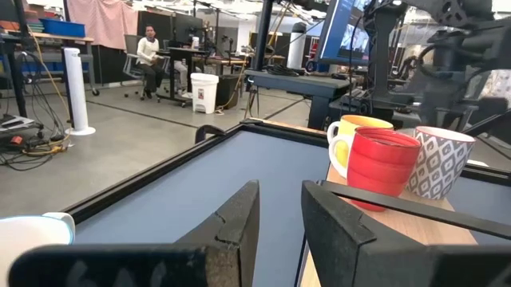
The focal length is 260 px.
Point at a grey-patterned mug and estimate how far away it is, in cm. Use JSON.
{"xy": [448, 146], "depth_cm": 38.1}
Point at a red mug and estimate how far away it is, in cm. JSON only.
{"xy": [384, 155], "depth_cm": 34.3}
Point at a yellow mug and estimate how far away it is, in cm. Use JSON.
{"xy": [343, 127], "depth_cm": 44.7}
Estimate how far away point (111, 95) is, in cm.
418.8
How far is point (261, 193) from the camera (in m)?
0.472
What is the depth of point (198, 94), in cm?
357.7
